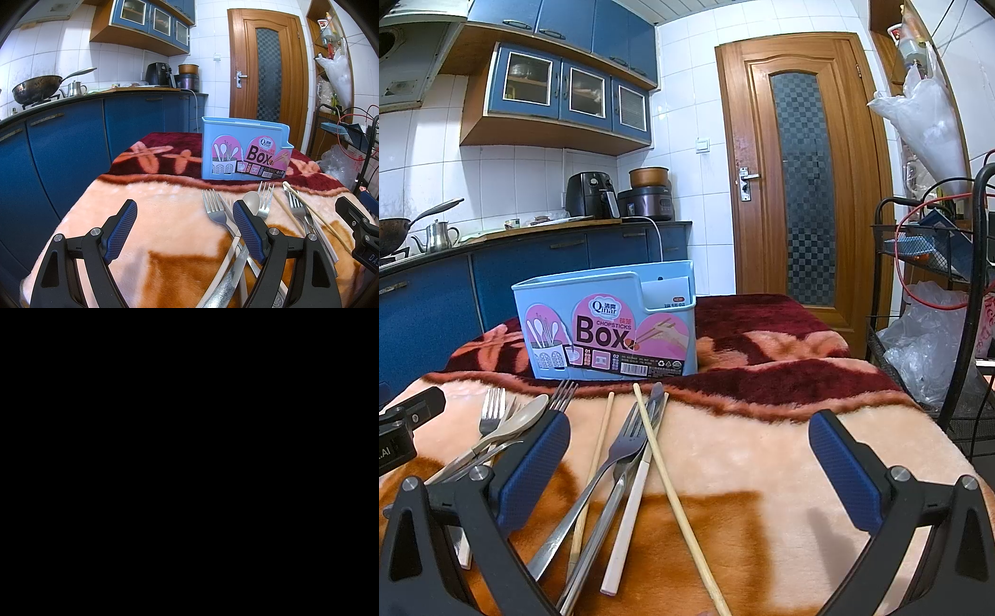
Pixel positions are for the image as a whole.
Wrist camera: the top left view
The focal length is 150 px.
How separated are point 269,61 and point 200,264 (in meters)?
1.652

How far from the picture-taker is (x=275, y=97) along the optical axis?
1.161 metres

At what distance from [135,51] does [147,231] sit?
1.571 meters

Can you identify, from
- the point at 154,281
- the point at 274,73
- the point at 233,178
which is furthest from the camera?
the point at 274,73

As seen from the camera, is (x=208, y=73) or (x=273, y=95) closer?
(x=273, y=95)

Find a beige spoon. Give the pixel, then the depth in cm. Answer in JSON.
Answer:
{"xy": [251, 201], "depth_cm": 17.8}

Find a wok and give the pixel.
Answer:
(38, 89)

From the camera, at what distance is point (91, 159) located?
58.2 cm

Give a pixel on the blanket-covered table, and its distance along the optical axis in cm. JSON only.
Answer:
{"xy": [166, 225], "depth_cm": 16.4}

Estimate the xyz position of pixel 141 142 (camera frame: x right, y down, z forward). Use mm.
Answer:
(-142, -61, 440)

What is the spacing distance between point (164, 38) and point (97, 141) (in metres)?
1.125

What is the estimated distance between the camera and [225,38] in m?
1.150

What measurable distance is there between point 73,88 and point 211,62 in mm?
1386

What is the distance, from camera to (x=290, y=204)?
7.15 inches

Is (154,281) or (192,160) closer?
(154,281)

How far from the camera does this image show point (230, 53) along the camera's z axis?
1173mm

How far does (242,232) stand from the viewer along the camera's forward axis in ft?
0.289

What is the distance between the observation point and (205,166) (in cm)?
26.4

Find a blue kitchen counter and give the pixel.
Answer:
(59, 142)

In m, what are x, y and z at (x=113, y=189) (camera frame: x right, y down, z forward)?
(-0.122, 0.047, 0.224)

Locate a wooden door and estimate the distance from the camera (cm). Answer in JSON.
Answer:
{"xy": [268, 71], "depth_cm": 108.1}

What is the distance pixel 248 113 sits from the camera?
4.392ft
